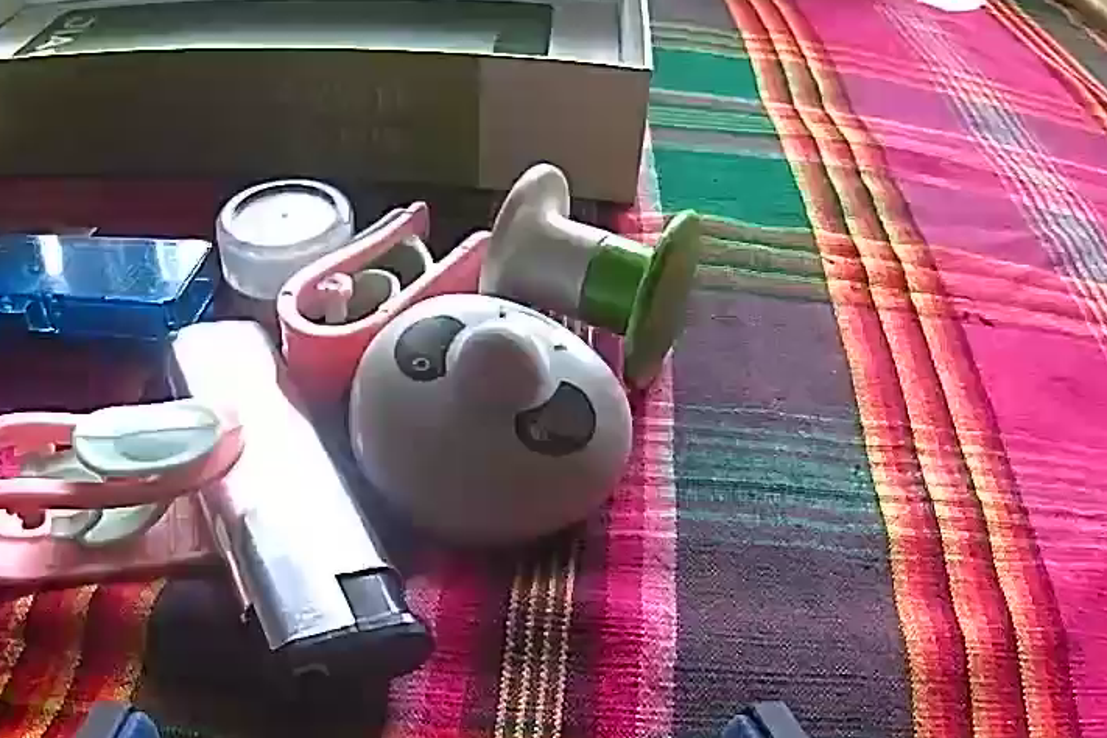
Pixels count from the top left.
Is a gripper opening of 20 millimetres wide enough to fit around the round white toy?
No

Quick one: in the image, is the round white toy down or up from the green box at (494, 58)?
Down

